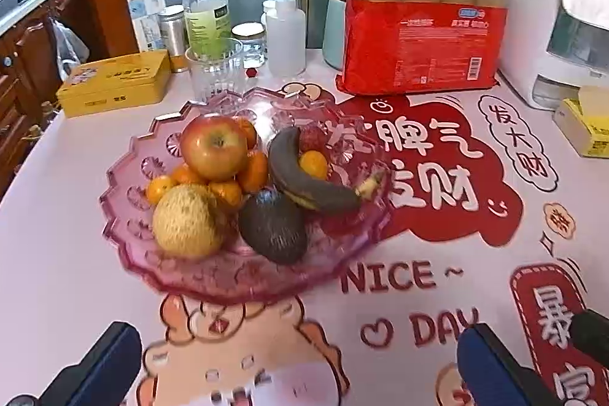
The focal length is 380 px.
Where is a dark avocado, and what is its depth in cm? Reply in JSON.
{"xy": [271, 222], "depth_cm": 32.6}
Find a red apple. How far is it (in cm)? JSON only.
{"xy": [213, 142], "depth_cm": 34.2}
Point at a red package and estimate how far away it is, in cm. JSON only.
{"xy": [401, 48], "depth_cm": 48.1}
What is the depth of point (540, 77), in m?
0.495
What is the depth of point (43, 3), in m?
1.270
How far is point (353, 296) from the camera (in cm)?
34.0
